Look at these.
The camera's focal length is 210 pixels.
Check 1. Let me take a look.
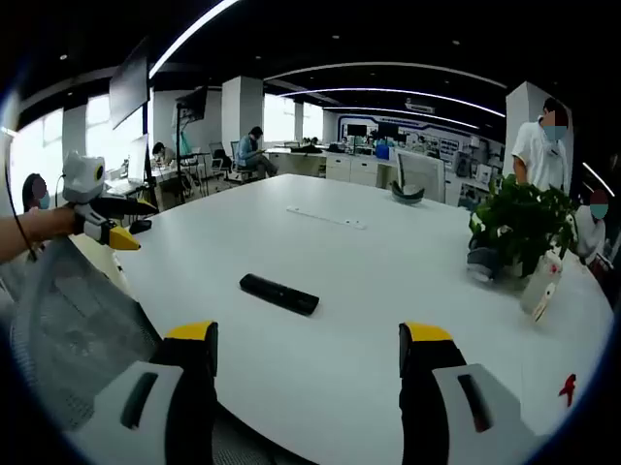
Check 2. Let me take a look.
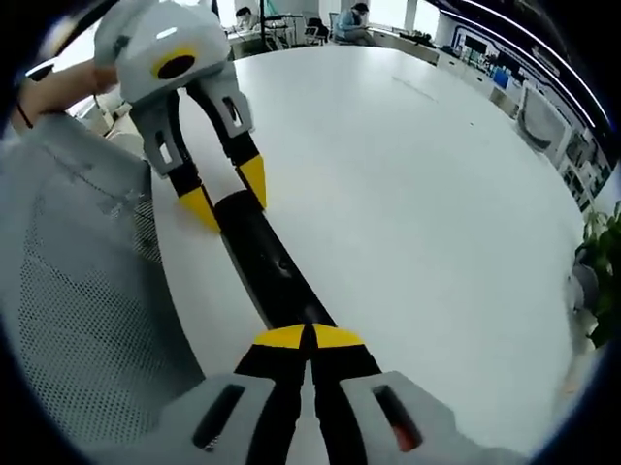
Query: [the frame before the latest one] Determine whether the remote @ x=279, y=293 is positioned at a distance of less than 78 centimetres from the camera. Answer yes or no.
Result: yes
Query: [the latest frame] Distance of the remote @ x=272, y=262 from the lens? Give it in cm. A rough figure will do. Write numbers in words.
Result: sixteen centimetres
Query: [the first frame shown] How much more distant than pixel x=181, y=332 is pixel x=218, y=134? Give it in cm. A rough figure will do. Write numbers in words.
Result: four hundred twenty-three centimetres
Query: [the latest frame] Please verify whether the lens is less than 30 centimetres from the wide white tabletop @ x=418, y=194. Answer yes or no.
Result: yes
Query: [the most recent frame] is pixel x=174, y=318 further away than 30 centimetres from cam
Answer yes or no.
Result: no
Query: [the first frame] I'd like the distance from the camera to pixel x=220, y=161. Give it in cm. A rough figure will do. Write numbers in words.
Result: three hundred twenty-five centimetres
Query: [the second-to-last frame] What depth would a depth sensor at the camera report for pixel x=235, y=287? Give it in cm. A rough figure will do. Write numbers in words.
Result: thirty-seven centimetres
